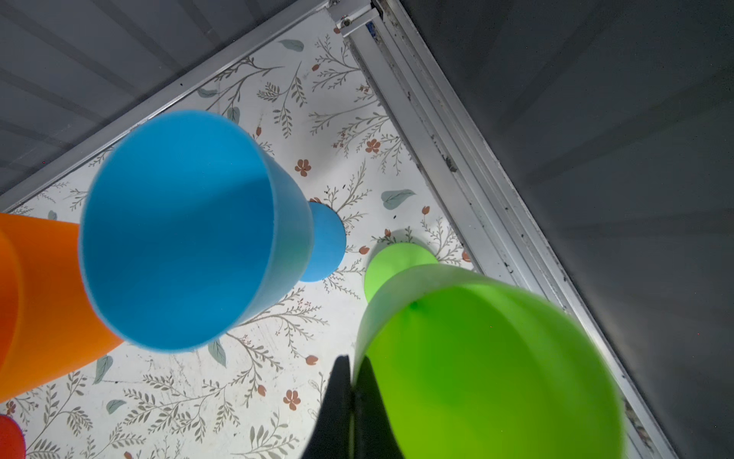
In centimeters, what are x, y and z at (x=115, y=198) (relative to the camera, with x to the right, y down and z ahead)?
(-9.9, -1.0, 10.7)

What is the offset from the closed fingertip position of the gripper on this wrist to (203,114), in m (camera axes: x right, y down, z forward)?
(-0.057, -0.090, 0.005)

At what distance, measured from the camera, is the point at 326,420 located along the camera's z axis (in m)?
0.065

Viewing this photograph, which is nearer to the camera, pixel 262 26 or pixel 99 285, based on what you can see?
pixel 99 285

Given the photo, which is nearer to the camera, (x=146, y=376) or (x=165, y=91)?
(x=146, y=376)

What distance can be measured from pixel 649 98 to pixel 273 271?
7.70 inches

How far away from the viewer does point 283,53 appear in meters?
0.280

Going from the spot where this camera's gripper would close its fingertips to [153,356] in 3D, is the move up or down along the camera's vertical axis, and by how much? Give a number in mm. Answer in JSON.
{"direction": "down", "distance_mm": 79}

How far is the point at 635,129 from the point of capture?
0.140 meters

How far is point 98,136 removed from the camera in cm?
30.4

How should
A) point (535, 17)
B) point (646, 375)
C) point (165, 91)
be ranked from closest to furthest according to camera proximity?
point (535, 17), point (646, 375), point (165, 91)

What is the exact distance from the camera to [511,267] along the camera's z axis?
25.7cm

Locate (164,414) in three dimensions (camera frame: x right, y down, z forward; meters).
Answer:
(-0.191, 0.181, 0.260)

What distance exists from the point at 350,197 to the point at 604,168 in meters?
0.190

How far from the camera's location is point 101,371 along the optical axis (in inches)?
10.72

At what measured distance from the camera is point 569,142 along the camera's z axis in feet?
0.597

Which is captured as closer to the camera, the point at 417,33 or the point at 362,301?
the point at 362,301

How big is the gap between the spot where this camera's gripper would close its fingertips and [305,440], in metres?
0.209

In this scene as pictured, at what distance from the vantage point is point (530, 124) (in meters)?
0.207

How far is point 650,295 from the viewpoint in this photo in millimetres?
180

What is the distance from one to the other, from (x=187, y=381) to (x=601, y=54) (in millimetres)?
402

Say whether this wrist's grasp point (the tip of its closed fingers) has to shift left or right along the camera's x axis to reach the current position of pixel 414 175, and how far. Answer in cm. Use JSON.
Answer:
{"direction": "right", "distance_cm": 6.0}

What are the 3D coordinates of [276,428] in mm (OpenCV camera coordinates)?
(-73, 183, 246)

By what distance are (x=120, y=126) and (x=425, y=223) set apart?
364mm

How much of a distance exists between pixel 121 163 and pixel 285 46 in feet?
0.781

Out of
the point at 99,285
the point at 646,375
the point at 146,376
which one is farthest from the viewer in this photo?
the point at 146,376

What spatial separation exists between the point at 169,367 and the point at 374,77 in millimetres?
353
